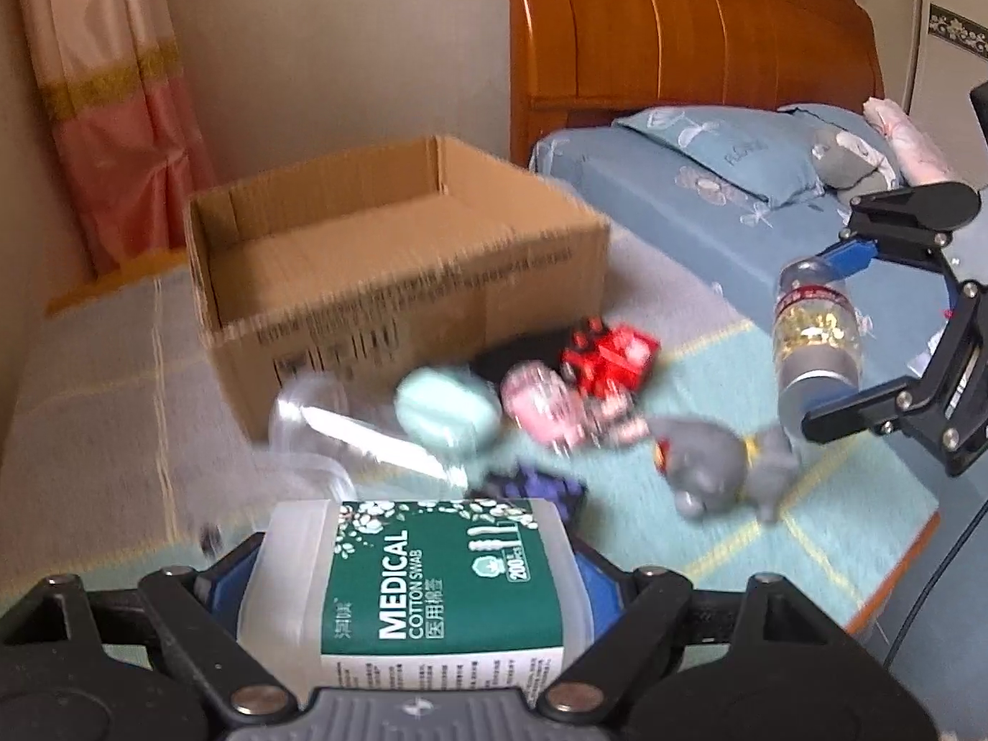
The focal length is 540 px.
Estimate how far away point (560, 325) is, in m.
0.34
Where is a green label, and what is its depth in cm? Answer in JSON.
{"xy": [449, 576], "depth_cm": 11.4}
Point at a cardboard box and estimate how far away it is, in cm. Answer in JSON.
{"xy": [457, 281], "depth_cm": 28.5}
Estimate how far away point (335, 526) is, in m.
0.13
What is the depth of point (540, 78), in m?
0.93
